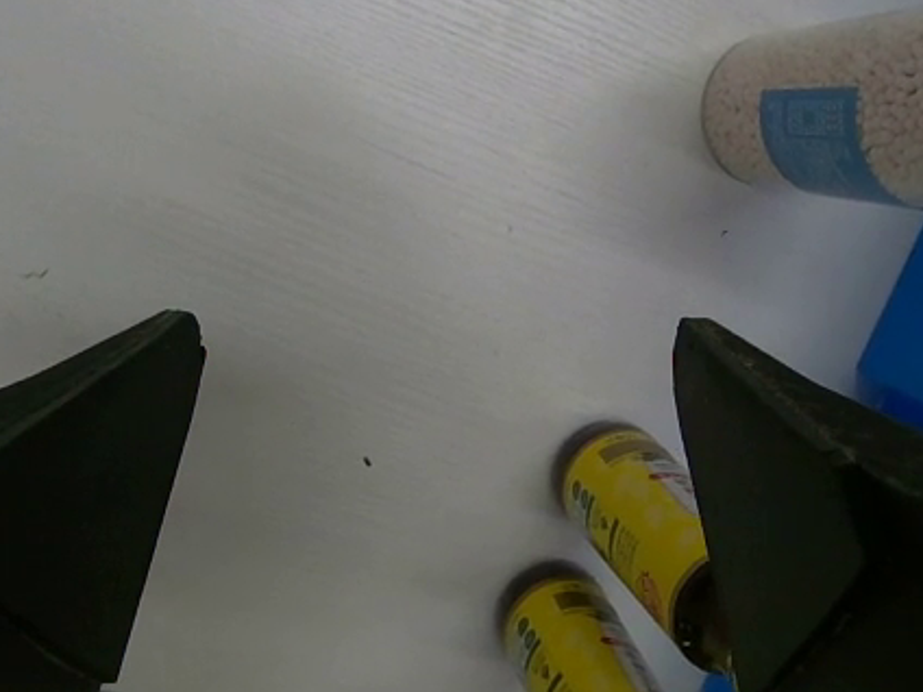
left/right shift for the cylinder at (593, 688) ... right: 5 cm
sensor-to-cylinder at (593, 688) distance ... 26 cm
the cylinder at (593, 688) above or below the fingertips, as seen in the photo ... below
